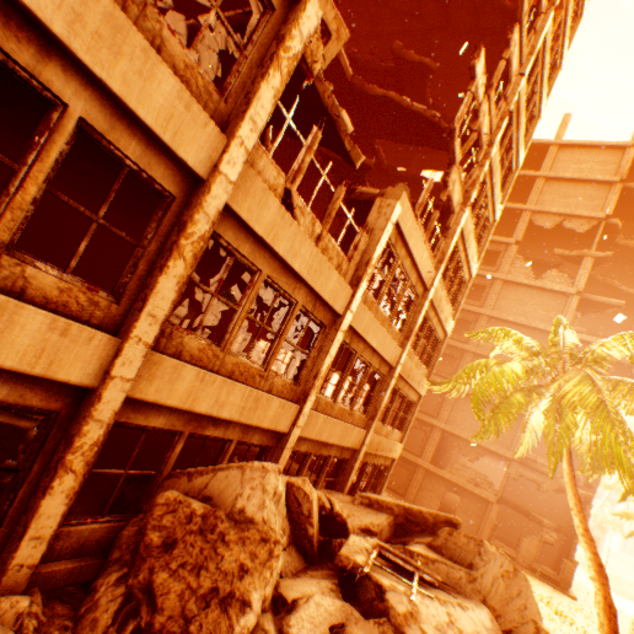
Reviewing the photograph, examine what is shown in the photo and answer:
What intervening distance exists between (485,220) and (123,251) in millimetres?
15437

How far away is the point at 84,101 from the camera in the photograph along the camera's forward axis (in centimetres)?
389

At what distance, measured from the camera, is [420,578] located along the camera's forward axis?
22.2 feet

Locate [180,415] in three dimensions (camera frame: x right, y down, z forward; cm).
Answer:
(-221, 160, 613)

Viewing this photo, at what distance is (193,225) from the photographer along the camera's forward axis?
202 inches

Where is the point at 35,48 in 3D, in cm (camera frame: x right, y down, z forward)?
(-254, -240, 346)

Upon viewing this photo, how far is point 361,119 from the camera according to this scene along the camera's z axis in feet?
56.3

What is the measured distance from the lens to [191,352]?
5958 mm

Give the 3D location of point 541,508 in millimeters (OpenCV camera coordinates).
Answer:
(18630, 16072, 33580)

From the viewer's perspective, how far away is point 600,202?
31.0 metres

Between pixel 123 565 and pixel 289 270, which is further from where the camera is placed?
pixel 289 270

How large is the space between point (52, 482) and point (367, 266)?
24.5 feet

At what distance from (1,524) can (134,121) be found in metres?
4.88

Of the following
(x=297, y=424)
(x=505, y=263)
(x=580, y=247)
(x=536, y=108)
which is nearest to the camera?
(x=297, y=424)

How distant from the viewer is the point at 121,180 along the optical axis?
4469 millimetres

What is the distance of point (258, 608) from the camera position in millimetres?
4385

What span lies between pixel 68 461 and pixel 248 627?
112 inches

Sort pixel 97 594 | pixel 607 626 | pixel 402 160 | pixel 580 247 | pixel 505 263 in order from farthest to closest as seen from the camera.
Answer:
1. pixel 580 247
2. pixel 505 263
3. pixel 402 160
4. pixel 607 626
5. pixel 97 594

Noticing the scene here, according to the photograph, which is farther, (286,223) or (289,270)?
(289,270)

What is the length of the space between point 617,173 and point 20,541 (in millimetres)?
39326

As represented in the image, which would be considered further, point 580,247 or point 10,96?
point 580,247

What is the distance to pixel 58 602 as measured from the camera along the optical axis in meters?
4.70

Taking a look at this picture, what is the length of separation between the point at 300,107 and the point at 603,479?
57.1m
